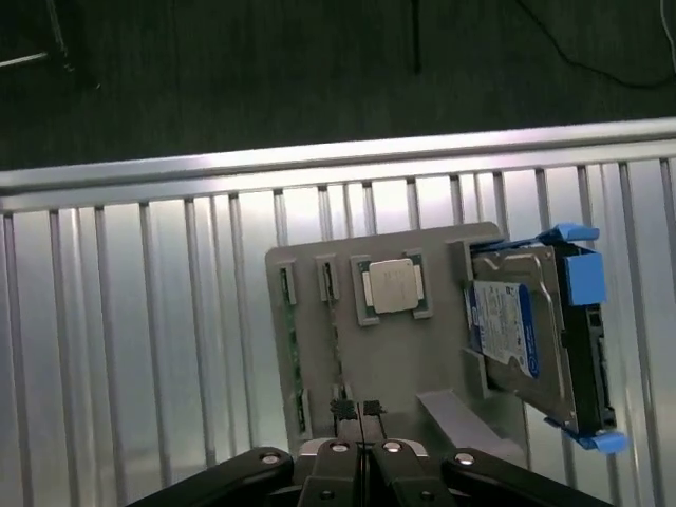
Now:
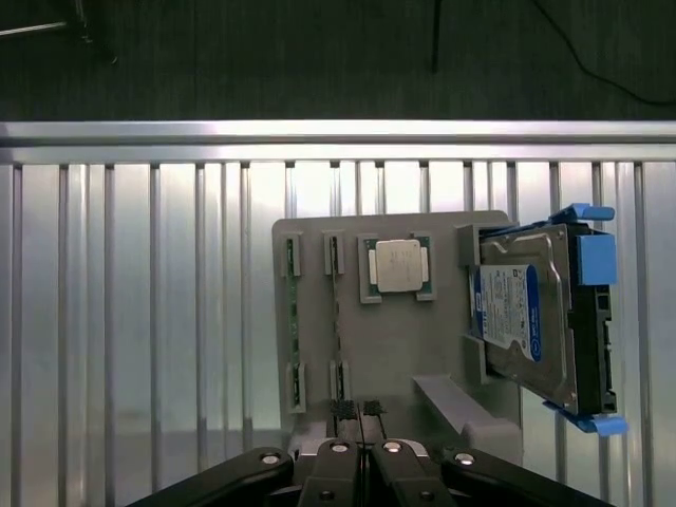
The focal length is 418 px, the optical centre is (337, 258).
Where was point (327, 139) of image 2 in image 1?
[313, 164]
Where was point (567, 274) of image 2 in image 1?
[558, 294]
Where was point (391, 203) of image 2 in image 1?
[381, 222]
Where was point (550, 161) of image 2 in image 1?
[536, 167]
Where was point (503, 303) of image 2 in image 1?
[498, 319]
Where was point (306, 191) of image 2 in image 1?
[296, 217]
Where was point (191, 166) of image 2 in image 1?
[180, 201]
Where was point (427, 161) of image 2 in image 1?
[413, 177]
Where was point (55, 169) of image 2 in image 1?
[45, 215]
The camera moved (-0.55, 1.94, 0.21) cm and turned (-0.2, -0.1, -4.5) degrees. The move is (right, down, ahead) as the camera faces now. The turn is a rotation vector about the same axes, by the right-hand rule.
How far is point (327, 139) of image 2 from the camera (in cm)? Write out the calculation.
Same point in image 1: (313, 164)
Lens distortion: small
Without the rotation = (313, 164) rotated by (0.2, 0.1, 4.5) degrees = (321, 161)
Shift in y = 161 - 139 = 22 px
Pixels from centre = 161 - 258 = -97 px
Depth = (focal length × move down - pixels from centre × move ahead) / shift = (418 × 1.94 - (-97) × 0.21) / 22 = (810.92 - (-20.37)) / 22 = 831.29 / 22 = 37.8 cm
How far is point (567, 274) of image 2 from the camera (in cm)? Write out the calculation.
Same point in image 1: (558, 294)
Lens distortion: small
Without the rotation = (558, 294) rotated by (0.2, 0.1, 4.5) degrees = (555, 310)
Shift in y = 310 - 274 = 36 px
Pixels from centre = 310 - 258 = 52 px
Depth = (focal length × move down - pixels from centre × move ahead) / shift = (418 × 1.94 - 52 × 0.21) / 36 = (810.92 - 10.92) / 36 = 800 / 36 = 22.2 cm
